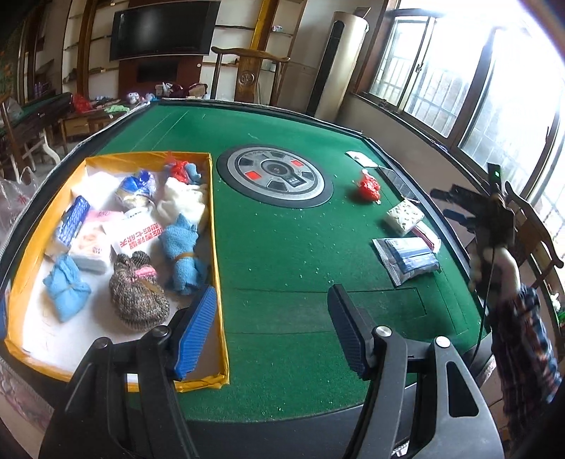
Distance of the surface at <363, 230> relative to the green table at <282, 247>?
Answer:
15 cm.
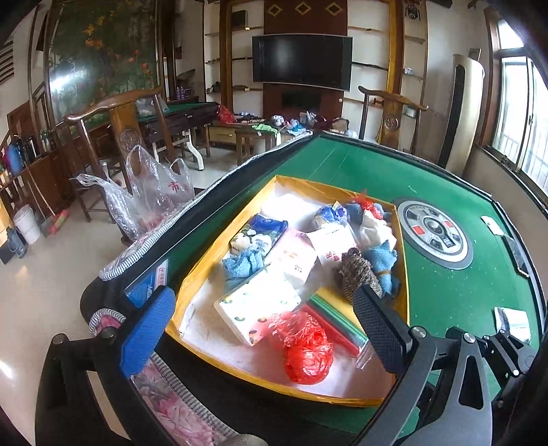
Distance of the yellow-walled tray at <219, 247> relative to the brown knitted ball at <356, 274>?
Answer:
16 cm.
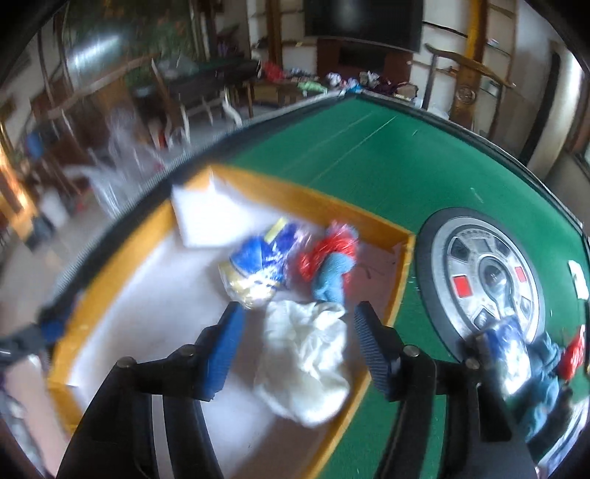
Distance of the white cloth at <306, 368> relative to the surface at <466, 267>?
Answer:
20 cm.
